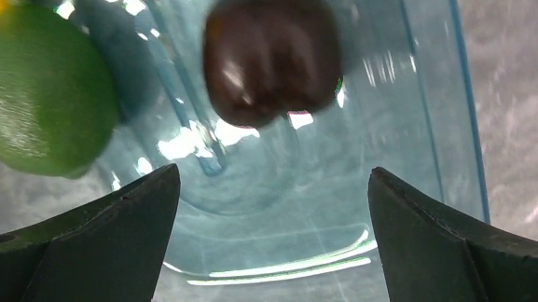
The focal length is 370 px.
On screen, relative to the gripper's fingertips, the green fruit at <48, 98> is higher.
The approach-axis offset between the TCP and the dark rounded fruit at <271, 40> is 3.9 centimeters.
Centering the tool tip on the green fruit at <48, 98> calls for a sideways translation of 10.2 centimeters left.
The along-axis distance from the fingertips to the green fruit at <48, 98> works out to 3.4 centimeters.
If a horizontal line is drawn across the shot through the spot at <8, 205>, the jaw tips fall above it.
